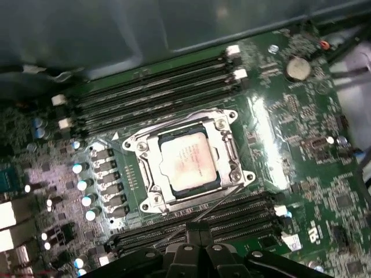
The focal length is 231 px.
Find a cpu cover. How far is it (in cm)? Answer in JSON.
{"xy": [230, 157], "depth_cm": 19.5}
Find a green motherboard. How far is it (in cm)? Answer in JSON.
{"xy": [290, 150], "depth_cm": 20.1}
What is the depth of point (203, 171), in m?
0.192
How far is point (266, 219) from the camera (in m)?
0.194
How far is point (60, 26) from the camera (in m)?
0.125
